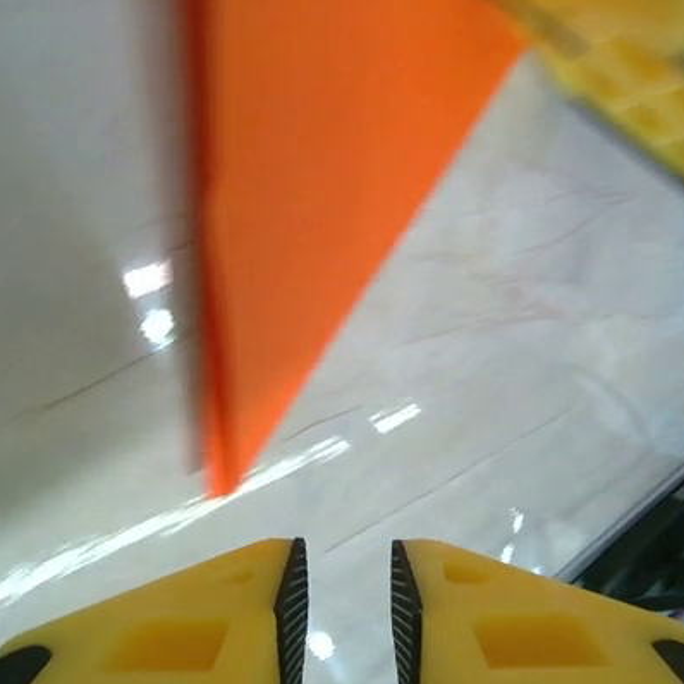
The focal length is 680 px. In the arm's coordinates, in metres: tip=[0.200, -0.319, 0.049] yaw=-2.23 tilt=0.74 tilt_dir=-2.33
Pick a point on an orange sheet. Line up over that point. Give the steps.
Orange sheet: pixel (349, 47)
Spot straight below the gripper: (211, 451)
Error right in the picture ≈ 0.030 m
Error up in the picture ≈ 0.061 m
Picture right, in the arm's axes = (cos(yaw), sin(yaw)) = (cos(-2.23), sin(-2.23)) = (-0.612, -0.790)
Picture up, in the arm's axes = (-sin(yaw), cos(yaw)) = (0.790, -0.612)
Move = error right * picture right + error up * picture up = 0.030 * (-0.612, -0.790) + 0.061 * (0.790, -0.612) = (0.030, -0.061) m
Goal = tip + move = (0.200, -0.319) + (0.030, -0.061) = (0.230, -0.380) m
Distance to move = sqrt(0.030^2 + (-0.061)^2) = 0.068 m
Already lined up (within 0.02 m)? 0.068 >= 0.02, so no
